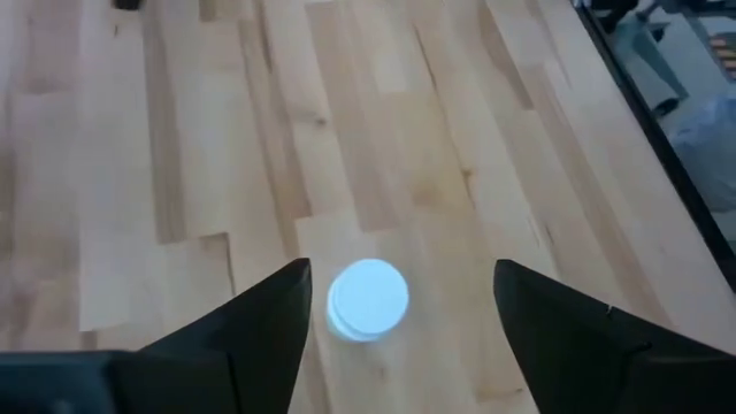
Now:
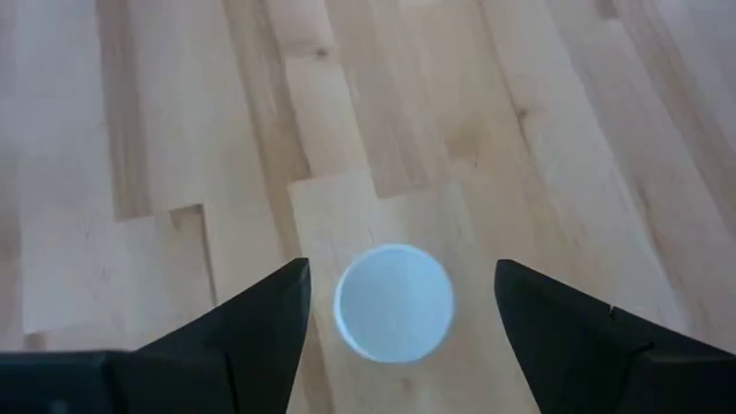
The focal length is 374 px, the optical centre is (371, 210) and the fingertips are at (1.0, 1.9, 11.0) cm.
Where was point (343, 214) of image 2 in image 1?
[335, 243]
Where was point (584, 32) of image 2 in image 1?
[512, 119]
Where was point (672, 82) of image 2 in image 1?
[570, 156]
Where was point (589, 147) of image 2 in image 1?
[513, 199]
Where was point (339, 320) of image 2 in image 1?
[333, 315]
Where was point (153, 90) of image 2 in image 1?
[189, 142]
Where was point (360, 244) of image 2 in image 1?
[348, 266]
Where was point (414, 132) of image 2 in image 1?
[388, 185]
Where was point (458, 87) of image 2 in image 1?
[421, 154]
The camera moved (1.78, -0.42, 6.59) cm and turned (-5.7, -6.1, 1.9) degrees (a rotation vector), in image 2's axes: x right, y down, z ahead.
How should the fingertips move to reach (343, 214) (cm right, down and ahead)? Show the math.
In image 1: (335, 243)
Lens distortion: small
Corrected for the turn = (335, 243) rotated by (5.7, 6.1, -1.9) degrees = (376, 206)
Disparity in x = 376 - 343 = 33 px
Pixels from centre = 376 - 371 = 5 px
Depth = (focal length * move right - pixels from centre * move ahead) / disparity = (374 * 1.78 - 5 * 6.59) / 33 = (665.72 - 32.95) / 33 = 632.77 / 33 = 19.2 cm
Right of the camera = (x - centre x) * depth / focal length = (343 - 371) * 19.2 / 374 = -1.4 cm
Down from the camera = (y - centre y) * depth / focal length = (214 - 210) * 19.2 / 374 = 0.2 cm
From the fingertips = (right, down, depth) - fingertips = (-1.4, 0.2, 19.2) - (1.0, 1.9, 11.0) = (-2.4, -1.7, 8.2) cm
Would the fingertips close on that exact spot? no
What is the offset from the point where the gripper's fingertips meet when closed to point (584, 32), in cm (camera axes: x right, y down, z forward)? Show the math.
In image 1: (512, 119)
Lens distortion: small
Corrected for the turn = (512, 119) rotated by (5.7, 6.1, -1.9) degrees = (561, 67)
Disparity in y = 67 - 32 = 35 px
Pixels from centre = 67 - 210 = -143 px
Depth = (focal length * move down - pixels from centre * move ahead) / disparity = (374 * (-0.42) - (-143) * 6.59) / 35 = (-157.08 - (-942.37)) / 35 = 785.29 / 35 = 22.4 cm
Right of the camera ≈ 13.0 cm
Down from the camera ≈ -10.8 cm
From the fingertips = (right, down, depth) - fingertips = (13.0, -10.8, 22.4) - (1.0, 1.9, 11.0) = (12.0, -12.7, 11.4) cm
Would the fingertips close on that exact spot? no
